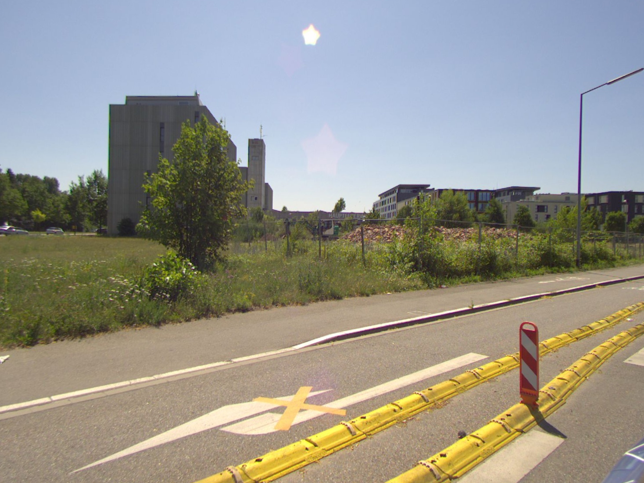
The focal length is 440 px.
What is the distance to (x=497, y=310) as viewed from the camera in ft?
31.7

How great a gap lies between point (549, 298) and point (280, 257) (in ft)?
36.3

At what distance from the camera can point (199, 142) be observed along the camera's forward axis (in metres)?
14.7

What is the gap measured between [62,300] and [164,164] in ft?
29.8

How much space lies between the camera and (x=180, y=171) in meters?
14.0

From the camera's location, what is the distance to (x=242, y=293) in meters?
8.85

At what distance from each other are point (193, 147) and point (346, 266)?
6954 millimetres

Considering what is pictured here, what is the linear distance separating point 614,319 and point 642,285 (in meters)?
9.54

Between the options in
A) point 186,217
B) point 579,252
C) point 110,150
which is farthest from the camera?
point 110,150

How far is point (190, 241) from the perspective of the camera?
48.7 ft

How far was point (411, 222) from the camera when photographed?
48.3 ft

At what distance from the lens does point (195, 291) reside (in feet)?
25.9

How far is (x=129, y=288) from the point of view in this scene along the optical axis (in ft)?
24.6

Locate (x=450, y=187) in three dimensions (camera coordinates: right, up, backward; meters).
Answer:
(20.68, 8.44, -72.16)

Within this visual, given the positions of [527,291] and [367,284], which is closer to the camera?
[367,284]

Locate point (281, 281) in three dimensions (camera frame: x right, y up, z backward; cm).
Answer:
(-96, -90, -1018)

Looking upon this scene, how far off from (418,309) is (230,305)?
3.71 meters

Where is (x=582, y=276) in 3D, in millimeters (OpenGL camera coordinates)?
(10220, -1309, -18022)

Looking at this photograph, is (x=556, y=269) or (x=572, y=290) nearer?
(x=572, y=290)

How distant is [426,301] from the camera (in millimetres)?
9842

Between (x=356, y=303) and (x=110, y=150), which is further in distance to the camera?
(x=110, y=150)

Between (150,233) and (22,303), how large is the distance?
25.7ft

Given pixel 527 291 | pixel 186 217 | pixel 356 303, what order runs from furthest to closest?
1. pixel 186 217
2. pixel 527 291
3. pixel 356 303
